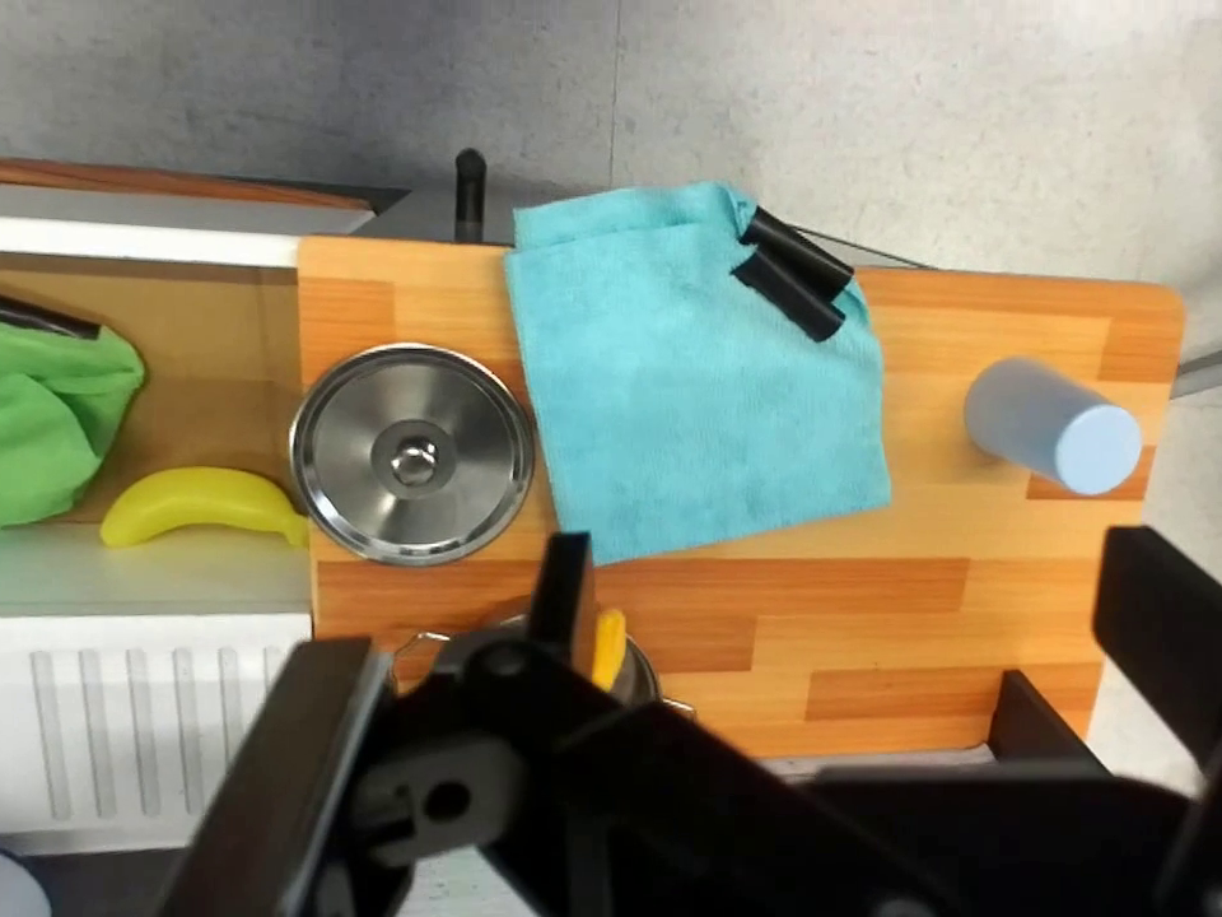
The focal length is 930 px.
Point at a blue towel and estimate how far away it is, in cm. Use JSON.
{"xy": [707, 395], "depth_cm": 42.4}
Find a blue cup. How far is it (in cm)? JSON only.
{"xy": [1044, 428], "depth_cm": 40.3}
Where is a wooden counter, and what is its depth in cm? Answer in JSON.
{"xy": [871, 599], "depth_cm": 48.3}
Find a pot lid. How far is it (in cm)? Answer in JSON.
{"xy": [414, 455], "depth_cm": 40.5}
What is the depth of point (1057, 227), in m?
1.046
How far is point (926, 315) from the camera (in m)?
0.434
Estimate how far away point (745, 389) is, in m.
0.426
